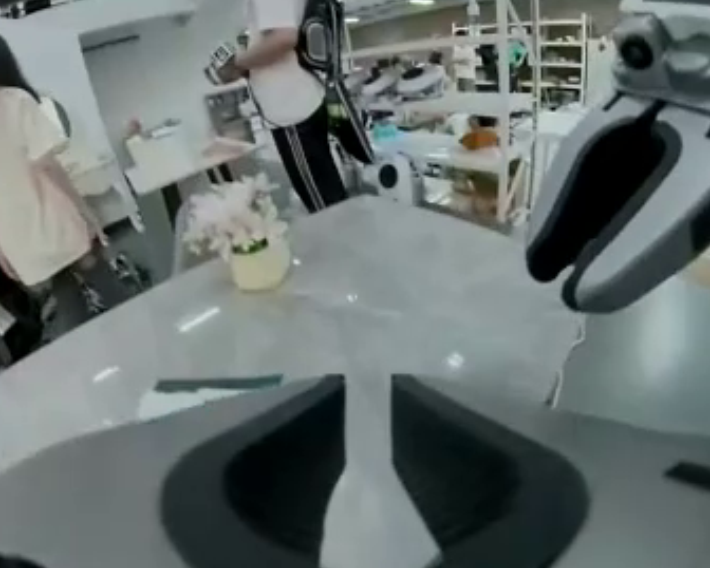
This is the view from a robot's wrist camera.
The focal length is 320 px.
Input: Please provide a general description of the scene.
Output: The view looks across a glossy grey tabletop in an indoor workspace, with gripper jaws at the bottom edge and another gripper at the upper right. A pot of pale flowers stands on the table. Two people and some cluttered shelving are visible in the background.
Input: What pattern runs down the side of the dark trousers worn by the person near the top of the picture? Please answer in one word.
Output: Stripes
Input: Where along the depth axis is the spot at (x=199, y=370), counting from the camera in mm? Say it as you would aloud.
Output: four hundred sixty-one millimetres
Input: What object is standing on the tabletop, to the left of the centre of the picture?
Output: It is a pale pot containing light-coloured flowers.
